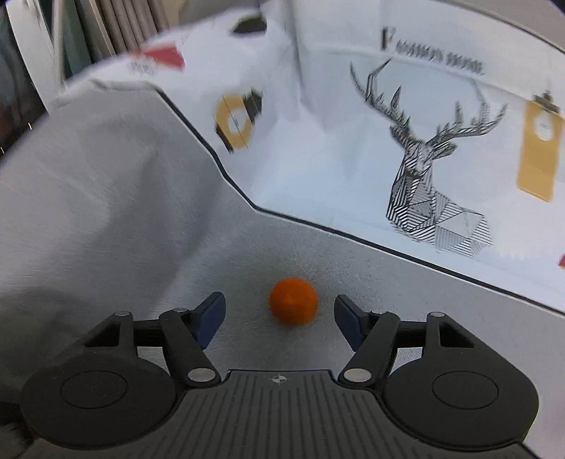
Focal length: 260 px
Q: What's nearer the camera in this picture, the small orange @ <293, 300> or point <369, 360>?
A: point <369, 360>
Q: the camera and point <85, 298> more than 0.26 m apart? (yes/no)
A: No.
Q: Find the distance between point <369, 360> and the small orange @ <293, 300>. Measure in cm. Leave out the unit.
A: 12.7
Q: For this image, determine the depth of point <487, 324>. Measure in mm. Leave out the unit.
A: 171
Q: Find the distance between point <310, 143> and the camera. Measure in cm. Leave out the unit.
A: 30.5
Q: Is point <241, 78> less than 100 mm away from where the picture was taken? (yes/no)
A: No.
